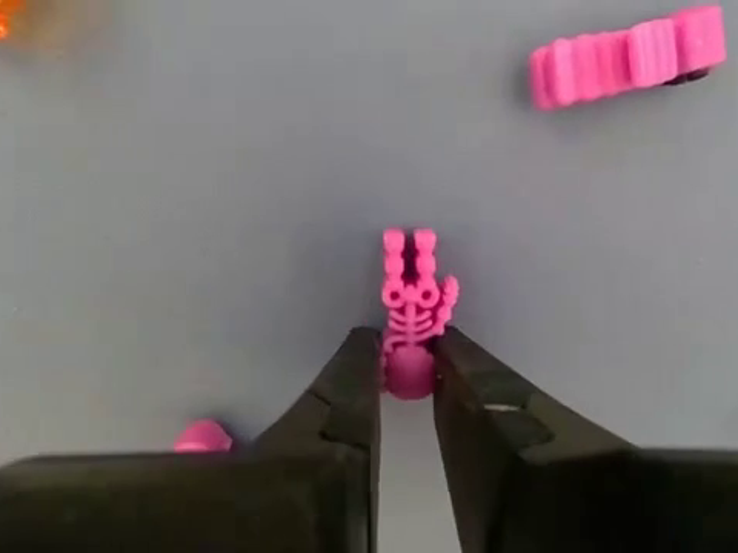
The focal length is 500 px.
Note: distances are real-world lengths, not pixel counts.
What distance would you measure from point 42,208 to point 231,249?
0.123 ft

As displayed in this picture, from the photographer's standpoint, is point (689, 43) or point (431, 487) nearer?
point (689, 43)

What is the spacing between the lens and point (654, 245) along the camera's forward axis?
104 mm

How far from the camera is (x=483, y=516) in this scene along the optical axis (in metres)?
0.075

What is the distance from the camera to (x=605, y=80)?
0.274 ft

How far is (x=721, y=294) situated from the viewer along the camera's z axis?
0.354 feet

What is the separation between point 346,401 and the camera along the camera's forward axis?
0.234ft

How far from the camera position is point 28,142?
3.62 inches

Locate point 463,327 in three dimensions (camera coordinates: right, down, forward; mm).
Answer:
(20, 11, 106)

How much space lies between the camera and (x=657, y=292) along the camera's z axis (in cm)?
10.7

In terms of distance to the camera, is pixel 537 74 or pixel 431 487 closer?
pixel 537 74

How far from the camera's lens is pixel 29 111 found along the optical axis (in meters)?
0.091

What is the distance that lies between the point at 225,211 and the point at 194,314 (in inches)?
0.89

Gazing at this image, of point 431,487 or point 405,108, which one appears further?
point 431,487

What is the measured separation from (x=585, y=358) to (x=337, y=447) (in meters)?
0.072

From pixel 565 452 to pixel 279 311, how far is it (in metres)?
0.062

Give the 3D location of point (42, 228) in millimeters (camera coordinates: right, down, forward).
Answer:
(-65, -10, 96)
